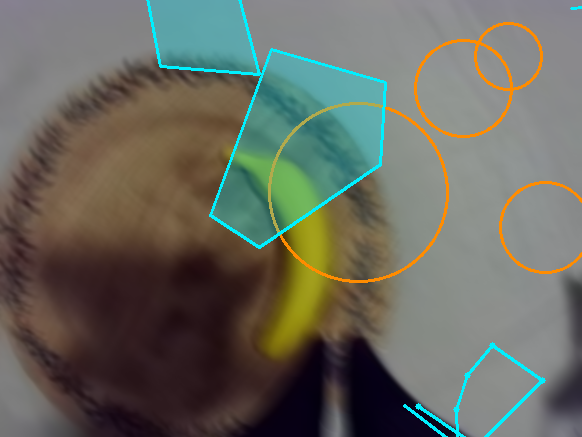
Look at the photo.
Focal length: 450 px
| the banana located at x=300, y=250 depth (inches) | 13.0 |
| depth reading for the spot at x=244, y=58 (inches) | 14.7 |
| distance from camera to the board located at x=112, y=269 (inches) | 13.1 |
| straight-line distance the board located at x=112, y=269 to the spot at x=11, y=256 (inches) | 3.7 |
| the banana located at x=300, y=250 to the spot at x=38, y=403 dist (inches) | 10.1 |
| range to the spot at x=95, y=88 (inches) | 13.7 |
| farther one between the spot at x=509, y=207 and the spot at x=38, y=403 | spot at x=509, y=207 |
